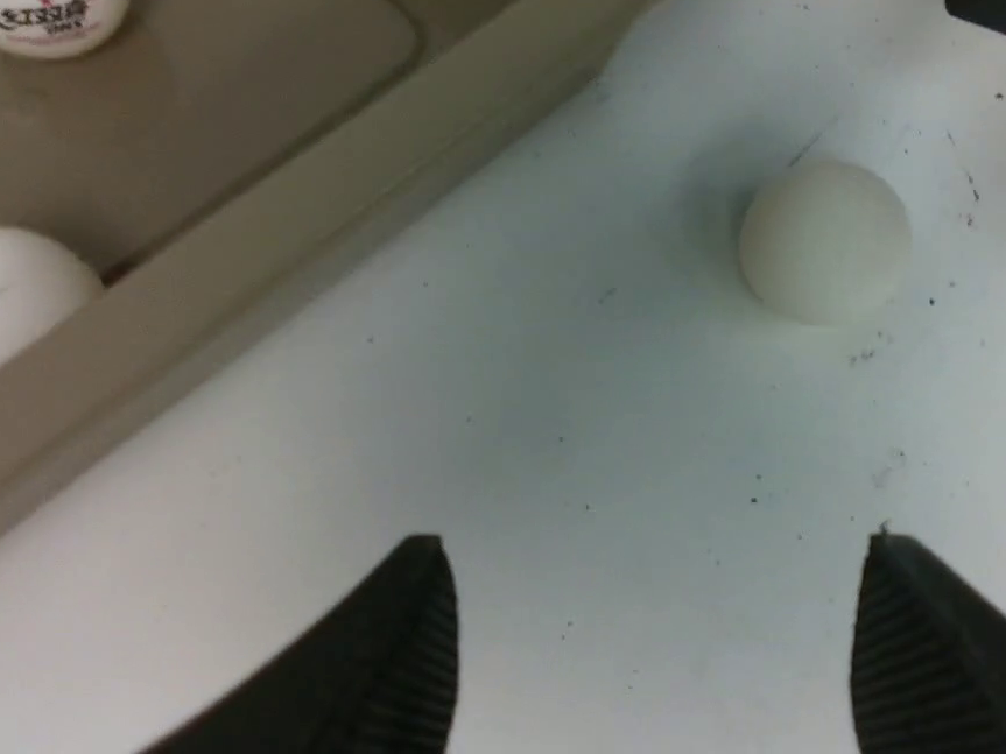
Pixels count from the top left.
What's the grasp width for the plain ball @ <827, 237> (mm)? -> 41 mm
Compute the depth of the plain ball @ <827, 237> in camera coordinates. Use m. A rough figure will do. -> 0.25 m
